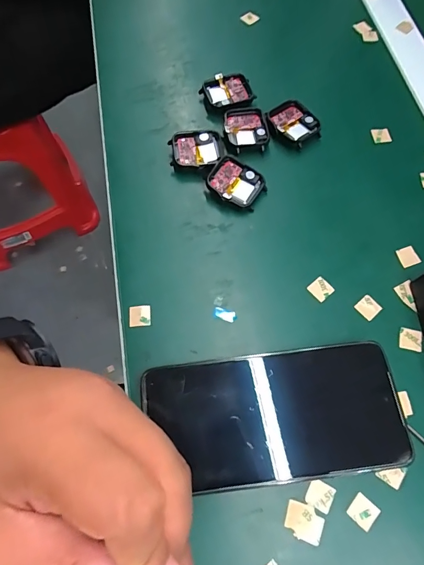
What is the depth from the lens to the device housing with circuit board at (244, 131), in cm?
33.4
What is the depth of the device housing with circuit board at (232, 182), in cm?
31.2
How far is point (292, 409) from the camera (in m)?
0.232
